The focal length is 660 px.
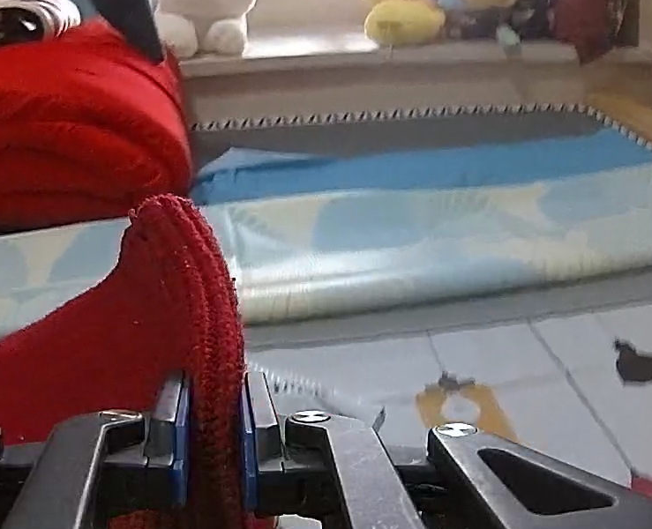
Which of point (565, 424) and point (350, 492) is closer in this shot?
point (350, 492)

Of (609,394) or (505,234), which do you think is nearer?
(609,394)

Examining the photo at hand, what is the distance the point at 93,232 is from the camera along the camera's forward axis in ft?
2.574

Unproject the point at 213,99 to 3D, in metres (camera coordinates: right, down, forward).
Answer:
(-0.222, -0.332, 1.289)

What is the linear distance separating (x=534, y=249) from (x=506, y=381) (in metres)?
0.232

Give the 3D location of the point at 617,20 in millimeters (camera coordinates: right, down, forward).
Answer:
(632, -498, 1242)

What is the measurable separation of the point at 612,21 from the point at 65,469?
1436 mm

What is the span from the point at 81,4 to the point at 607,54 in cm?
105.1

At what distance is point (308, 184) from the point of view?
0.942 m

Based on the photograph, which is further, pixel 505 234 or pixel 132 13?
pixel 132 13

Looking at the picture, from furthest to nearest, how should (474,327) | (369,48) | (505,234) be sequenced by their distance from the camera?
1. (369,48)
2. (505,234)
3. (474,327)

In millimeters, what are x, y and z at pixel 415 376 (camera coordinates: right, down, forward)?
(72, 88, 520)

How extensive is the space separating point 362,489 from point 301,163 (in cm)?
96.6

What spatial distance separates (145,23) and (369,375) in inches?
27.06

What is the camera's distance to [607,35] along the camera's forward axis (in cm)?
126.2

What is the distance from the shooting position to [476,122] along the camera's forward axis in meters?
1.224

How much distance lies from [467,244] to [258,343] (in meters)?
0.279

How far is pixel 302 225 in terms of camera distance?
786 millimetres

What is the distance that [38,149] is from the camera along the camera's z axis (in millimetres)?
764

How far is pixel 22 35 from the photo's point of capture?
826 millimetres

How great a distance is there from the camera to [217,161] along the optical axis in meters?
0.974

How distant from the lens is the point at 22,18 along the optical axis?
0.818m

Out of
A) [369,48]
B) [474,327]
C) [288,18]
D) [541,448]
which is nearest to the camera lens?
[541,448]
